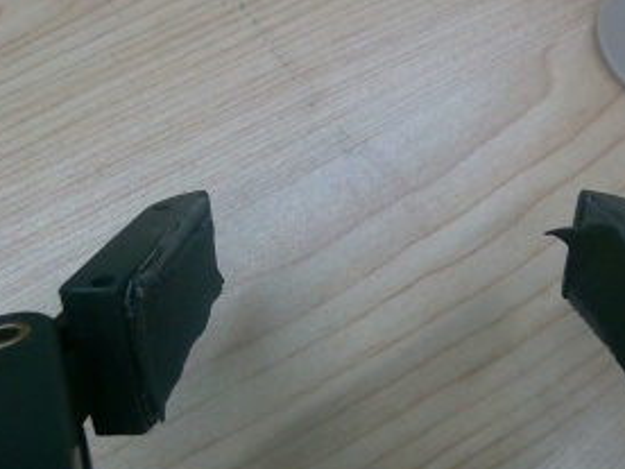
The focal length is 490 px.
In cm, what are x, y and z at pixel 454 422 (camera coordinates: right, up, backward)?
(3.1, -4.1, -10.6)

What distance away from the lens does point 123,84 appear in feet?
0.462

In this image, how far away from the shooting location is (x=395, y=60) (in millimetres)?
142

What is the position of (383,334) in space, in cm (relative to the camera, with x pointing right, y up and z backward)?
(1.7, -2.3, -11.4)

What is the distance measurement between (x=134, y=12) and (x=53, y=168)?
0.178 feet

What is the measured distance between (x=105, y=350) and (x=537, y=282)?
96mm

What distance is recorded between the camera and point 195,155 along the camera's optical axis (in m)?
0.132

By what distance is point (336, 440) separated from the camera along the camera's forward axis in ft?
0.347

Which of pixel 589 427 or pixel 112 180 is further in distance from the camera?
pixel 112 180

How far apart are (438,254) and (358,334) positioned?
2.8 cm

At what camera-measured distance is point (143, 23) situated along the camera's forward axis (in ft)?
0.487

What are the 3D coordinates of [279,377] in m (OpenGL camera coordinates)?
(-0.007, -0.032, -0.111)

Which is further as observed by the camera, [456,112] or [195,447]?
[456,112]

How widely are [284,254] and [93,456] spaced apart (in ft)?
0.192

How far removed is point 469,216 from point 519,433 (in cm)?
5.2

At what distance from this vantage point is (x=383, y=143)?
132 millimetres

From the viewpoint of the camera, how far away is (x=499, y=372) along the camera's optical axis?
109mm

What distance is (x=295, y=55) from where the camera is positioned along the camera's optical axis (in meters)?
0.143

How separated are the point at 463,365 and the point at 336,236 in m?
0.043

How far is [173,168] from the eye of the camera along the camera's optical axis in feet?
0.429

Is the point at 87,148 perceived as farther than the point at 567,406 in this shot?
Yes
